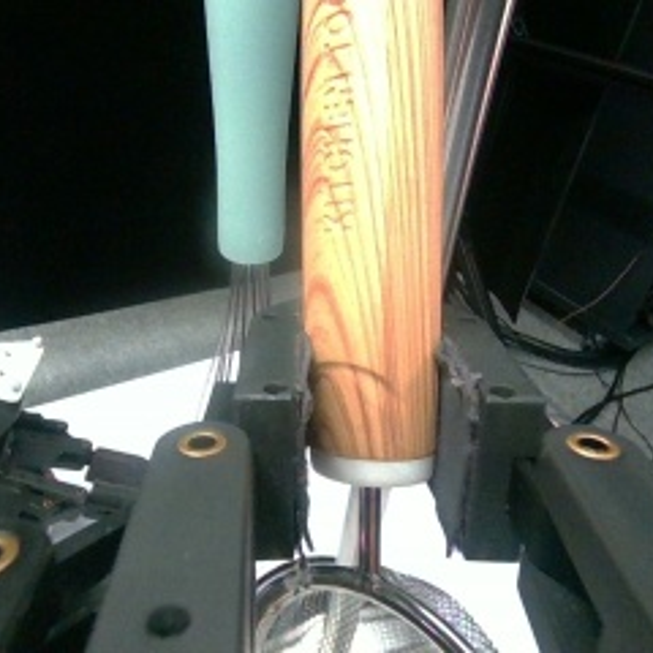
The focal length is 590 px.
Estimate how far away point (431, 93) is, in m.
0.09
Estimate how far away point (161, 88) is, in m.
1.24
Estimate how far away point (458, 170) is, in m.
0.16
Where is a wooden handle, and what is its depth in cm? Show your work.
Pixel: (371, 39)
Edge pixels: (303, 242), (439, 242)
Span in the image = 439 - 303 = 136 px
Physical span ≈ 2.1 cm
Depth = focal length × physical span / span in the image = 590 × 2.1 / 136 = 9.1 cm
